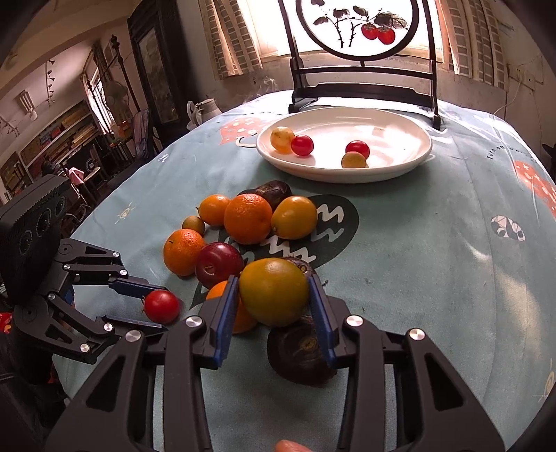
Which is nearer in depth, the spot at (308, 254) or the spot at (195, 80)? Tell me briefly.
Should be the spot at (308, 254).
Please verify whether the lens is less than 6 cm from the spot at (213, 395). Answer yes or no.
No.
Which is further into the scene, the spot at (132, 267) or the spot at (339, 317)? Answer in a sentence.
I think the spot at (132, 267).
